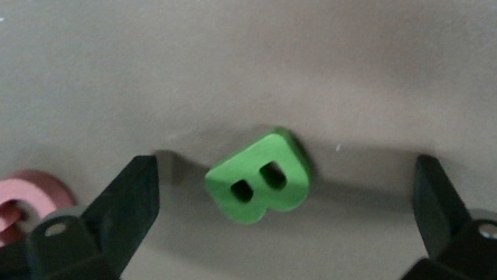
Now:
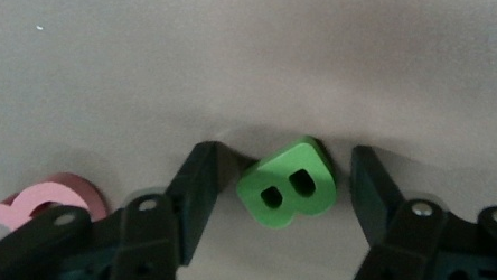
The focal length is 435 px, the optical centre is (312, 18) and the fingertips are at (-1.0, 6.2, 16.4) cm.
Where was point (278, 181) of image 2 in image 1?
[248, 174]
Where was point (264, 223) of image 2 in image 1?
[235, 218]
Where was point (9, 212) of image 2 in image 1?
out of view
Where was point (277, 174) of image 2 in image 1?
[246, 166]
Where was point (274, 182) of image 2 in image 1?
[244, 175]
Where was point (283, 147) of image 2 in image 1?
[253, 138]
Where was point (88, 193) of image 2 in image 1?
[55, 190]
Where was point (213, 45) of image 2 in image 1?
[179, 34]
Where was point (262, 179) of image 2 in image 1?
[231, 173]
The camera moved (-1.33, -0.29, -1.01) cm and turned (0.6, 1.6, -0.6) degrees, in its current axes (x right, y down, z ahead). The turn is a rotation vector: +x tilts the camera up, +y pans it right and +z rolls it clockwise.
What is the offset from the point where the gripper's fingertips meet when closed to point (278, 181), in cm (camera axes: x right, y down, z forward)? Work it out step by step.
In image 1: (248, 174)
Lens distortion: small
With the camera's turn undone = (248, 174) rotated by (-0.6, -1.6, 0.6) degrees = (234, 179)
Parallax in x = 234 - 278 = -44 px
Pixels from centre = 234 - 312 = -78 px
Depth = (focal length * move right - pixels from centre * move ahead) / parallax = (435 * (-1.33) - (-78) * (-1.01)) / (-44) = (-578.55 - 78.78) / (-44) = -657.33 / (-44) = 14.9 cm
Right of the camera = (x - centre x) * depth / focal length = (278 - 312) * 14.9 / 435 = -1.2 cm
Down from the camera = (y - centre y) * depth / focal length = (181 - 18) * 14.9 / 435 = 5.6 cm
From the fingertips = (right, down, depth) - fingertips = (-1.2, 5.6, 14.9) - (-1.0, 6.2, 16.4) = (-0.2, -0.6, -1.5) cm
If I closed now, would that point be between the fingertips? yes
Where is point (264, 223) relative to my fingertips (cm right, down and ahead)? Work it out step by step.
In image 1: (235, 218)
Lens distortion: small
With the camera's turn undone = (235, 218) rotated by (-0.6, -1.6, 0.6) degrees = (220, 224)
Parallax in x = 220 - 264 = -44 px
Pixels from centre = 220 - 312 = -92 px
Depth = (focal length * move right - pixels from centre * move ahead) / parallax = (435 * (-1.33) - (-92) * (-1.01)) / (-44) = (-578.55 - 92.92) / (-44) = -671.47 / (-44) = 15.3 cm
Right of the camera = (x - centre x) * depth / focal length = (264 - 312) * 15.3 / 435 = -1.7 cm
Down from the camera = (y - centre y) * depth / focal length = (223 - 18) * 15.3 / 435 = 7.2 cm
From the fingertips = (right, down, depth) - fingertips = (-1.7, 7.2, 15.3) - (-1.0, 6.2, 16.4) = (-0.7, 1.0, -1.1) cm
If I closed now, would that point be between the fingertips? yes
